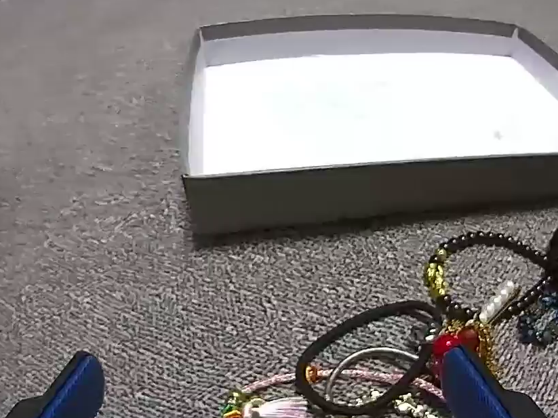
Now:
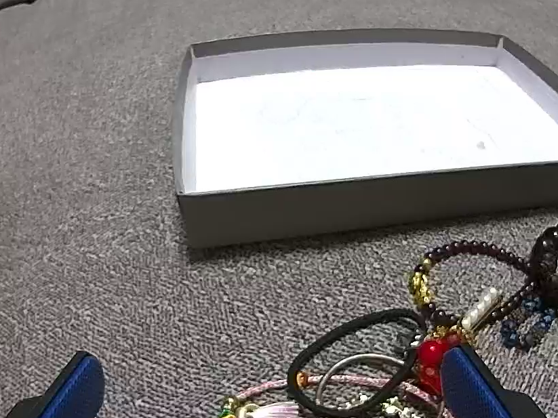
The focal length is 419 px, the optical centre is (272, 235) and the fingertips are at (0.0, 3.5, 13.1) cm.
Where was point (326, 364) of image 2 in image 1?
[336, 357]
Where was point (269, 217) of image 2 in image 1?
[278, 203]
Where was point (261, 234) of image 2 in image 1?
[270, 220]
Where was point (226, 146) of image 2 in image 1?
[237, 128]
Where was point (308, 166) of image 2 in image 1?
[319, 150]
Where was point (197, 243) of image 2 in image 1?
[203, 229]
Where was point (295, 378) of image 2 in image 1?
[304, 372]
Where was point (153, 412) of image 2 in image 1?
[153, 405]
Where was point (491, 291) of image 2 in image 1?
[508, 284]
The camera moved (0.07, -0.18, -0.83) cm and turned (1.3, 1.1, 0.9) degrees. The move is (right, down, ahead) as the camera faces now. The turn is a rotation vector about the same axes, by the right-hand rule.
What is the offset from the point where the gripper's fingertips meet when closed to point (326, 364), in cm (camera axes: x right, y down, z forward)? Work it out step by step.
Match in image 1: (336, 357)
Lens distortion: small
Without the rotation = (336, 357) rotated by (-1.3, -1.1, -0.9) degrees = (330, 366)
Shift in x = 330 − 326 = 4 px, too small to triangulate
Estimated depth ≈ 16.3 cm
Right of the camera ≈ 2.2 cm
Down from the camera ≈ 5.2 cm
Offset = (right, down, depth) − fingertips = (2.2, 5.2, 16.3) − (0.0, 3.5, 13.1) = (2.2, 1.7, 3.2) cm
If I closed now, would that point be between the fingertips? no
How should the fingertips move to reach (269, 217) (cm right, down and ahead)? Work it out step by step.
Match in image 1: (278, 203)
Lens distortion: small
Without the rotation = (278, 203) rotated by (-1.3, -1.1, -0.9) degrees = (270, 213)
Shift in y = 213 − 217 = -4 px, too small to triangulate
Estimated depth ≈ 19.0 cm
Right of the camera = (x − centre x) × depth ÷ focal length = (269 − 272) × 19.0 ÷ 419 = -0.1 cm
Down from the camera = (y − centre y) × depth ÷ focal length = (217 − 235) × 19.0 ÷ 419 = -0.8 cm
Offset = (right, down, depth) − fingertips = (-0.1, -0.8, 19.0) − (0.0, 3.5, 13.1) = (-0.1, -4.3, 5.9) cm
If I closed now, would that point be between the fingertips? no
